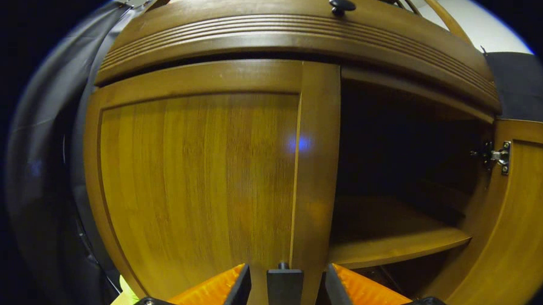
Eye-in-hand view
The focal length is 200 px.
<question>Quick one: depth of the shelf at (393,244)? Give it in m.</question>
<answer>About 0.173 meters.</answer>
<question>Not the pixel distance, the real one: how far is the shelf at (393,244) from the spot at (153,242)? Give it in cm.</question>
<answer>About 27.7 centimeters.</answer>
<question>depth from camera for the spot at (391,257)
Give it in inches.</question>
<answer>About 5.9 inches.</answer>
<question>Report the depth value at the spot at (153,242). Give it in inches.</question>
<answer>About 6.3 inches.</answer>
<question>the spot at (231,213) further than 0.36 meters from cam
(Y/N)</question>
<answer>N.</answer>
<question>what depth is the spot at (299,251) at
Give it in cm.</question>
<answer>About 14.8 centimeters.</answer>
